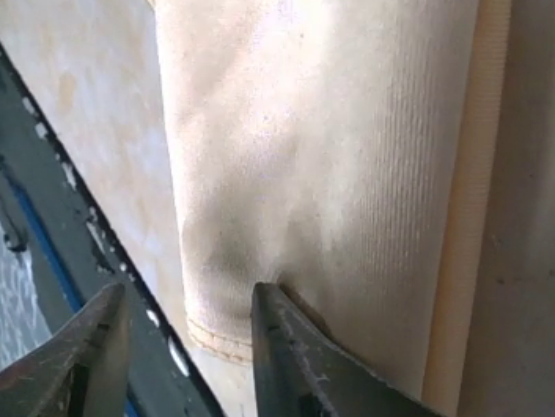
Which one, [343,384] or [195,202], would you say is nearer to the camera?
[343,384]

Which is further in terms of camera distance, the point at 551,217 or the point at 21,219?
the point at 21,219

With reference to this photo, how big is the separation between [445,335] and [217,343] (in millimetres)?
70

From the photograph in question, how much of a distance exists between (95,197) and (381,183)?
17.2 cm

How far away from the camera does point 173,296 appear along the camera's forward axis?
0.22 meters

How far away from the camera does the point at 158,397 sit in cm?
25.1

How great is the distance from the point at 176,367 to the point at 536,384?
0.14 meters

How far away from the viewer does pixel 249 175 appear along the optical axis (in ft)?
0.46

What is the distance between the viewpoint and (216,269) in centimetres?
15.7

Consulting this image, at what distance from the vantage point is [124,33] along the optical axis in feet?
0.65

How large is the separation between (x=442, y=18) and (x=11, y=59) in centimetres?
26.0

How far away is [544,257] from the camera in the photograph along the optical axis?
101mm

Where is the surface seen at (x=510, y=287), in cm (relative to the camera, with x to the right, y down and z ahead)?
(3.5, 1.2, 10.7)

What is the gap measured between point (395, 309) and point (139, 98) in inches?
4.56

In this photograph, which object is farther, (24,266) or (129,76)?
(24,266)

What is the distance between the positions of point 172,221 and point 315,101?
9.6 cm

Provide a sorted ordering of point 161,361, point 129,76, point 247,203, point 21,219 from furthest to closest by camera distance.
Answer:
point 21,219
point 161,361
point 129,76
point 247,203

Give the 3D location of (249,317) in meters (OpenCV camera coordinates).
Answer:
(-0.007, 0.025, 0.156)

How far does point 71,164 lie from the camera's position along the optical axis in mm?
272

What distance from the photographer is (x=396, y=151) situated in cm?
10.5

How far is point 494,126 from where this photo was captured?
9.9 centimetres

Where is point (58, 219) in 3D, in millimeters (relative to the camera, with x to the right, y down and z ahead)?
(-99, 5, 301)

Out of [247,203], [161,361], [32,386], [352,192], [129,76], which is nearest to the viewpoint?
[32,386]
